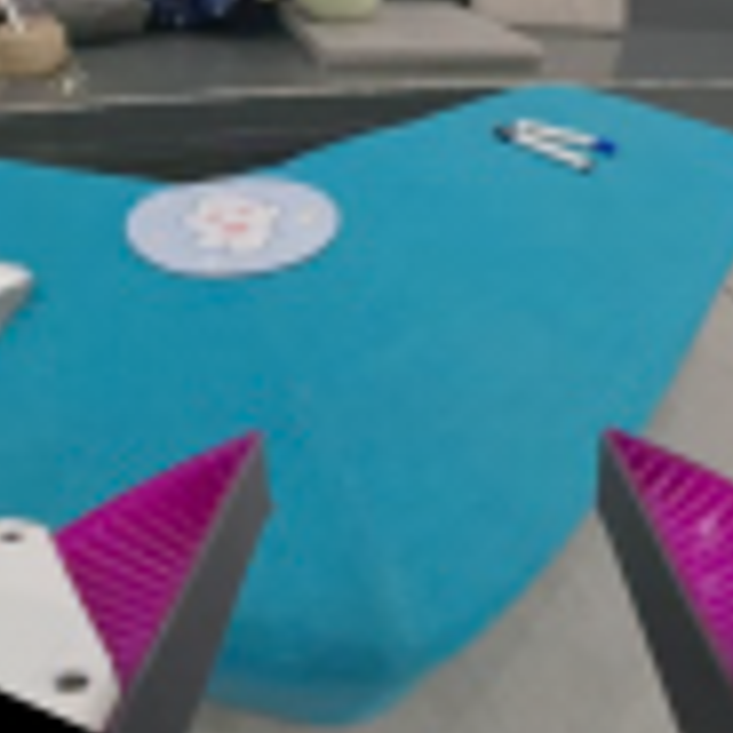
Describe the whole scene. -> A bright blue covering with a curved edge fills most of the view, with a round pale disc and some slim white items resting on it. Two dark gripper fingers with magenta inner pads reach in from the bottom. Behind the blue covering is a blurry grey area with various objects on it.
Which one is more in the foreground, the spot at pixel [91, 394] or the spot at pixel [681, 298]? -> That's the spot at pixel [91, 394].
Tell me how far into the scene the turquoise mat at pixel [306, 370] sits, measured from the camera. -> About 46.8 cm.
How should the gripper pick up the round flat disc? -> Grip it gently by its edge, since it lies flat.
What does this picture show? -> A gripper with magenta ridged pads is held over a blue surface with a round pale disc and a couple of slim white objects that look like markers.
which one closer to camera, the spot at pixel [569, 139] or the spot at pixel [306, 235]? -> The spot at pixel [306, 235] is nearer the lens.
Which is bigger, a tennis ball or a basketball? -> A basketball.
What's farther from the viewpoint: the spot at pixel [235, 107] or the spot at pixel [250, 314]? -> The spot at pixel [235, 107] is deeper.
